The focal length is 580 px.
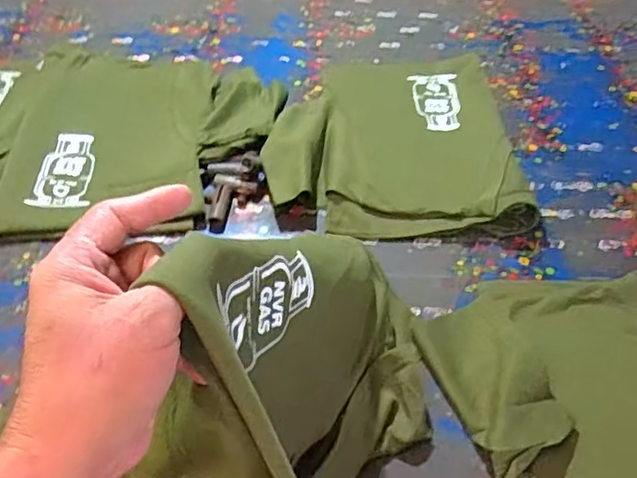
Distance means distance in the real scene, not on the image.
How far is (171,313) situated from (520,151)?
649 millimetres

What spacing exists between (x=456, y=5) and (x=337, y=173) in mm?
508

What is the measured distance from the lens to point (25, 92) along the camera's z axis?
0.839 metres

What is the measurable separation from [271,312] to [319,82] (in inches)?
23.35

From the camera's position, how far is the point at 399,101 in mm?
853

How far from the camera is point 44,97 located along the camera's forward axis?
0.820 meters

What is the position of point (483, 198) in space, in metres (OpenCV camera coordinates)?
(0.203, -0.050, 0.708)

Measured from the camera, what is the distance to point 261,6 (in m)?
1.029

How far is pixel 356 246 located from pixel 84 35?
2.215ft

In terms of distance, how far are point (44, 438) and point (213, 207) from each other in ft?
1.574

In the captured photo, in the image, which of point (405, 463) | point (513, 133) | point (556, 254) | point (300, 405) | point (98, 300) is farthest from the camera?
point (513, 133)

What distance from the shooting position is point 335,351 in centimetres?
51.4

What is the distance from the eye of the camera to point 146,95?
83.6 cm

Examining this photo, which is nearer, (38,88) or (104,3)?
(38,88)

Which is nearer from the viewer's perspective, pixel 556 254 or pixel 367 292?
pixel 367 292

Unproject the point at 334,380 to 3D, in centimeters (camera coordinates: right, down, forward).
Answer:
(1.4, 12.5, 51.0)

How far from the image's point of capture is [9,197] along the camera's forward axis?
70.6 centimetres

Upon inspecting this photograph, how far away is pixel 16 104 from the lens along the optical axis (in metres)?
0.820

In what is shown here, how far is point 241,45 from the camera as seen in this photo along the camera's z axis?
3.140 feet

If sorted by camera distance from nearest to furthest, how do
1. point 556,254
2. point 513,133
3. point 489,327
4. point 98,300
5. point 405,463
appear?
point 98,300 → point 405,463 → point 489,327 → point 556,254 → point 513,133

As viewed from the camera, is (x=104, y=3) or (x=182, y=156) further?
(x=104, y=3)

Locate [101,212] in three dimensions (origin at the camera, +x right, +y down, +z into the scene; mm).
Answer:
(-118, -14, 312)

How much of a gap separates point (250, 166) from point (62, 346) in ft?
1.587
